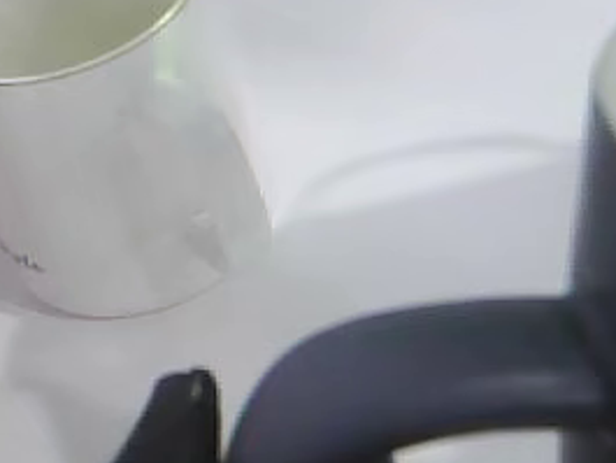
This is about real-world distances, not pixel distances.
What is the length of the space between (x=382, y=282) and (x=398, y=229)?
0.022m

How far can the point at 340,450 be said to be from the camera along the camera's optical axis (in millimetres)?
87

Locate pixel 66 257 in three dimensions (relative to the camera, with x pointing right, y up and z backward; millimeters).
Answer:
(-70, -7, -328)

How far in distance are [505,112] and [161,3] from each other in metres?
0.121

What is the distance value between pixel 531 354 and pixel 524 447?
206 mm

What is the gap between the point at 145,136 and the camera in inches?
12.04

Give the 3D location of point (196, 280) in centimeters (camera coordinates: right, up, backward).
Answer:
(-3.3, -1.5, -34.0)

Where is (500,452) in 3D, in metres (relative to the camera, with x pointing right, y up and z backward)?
(0.046, -0.053, -0.285)

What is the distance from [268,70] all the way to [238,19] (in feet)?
0.144

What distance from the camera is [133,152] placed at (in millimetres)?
307

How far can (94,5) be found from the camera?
346 millimetres

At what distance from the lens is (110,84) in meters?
0.293

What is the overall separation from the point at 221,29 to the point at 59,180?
16.5 cm

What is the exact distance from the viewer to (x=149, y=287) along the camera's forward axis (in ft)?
1.101

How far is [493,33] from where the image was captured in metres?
0.413

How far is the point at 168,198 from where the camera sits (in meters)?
0.320

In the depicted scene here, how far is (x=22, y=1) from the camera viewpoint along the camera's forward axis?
0.343m

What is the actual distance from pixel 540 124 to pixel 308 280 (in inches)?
3.72
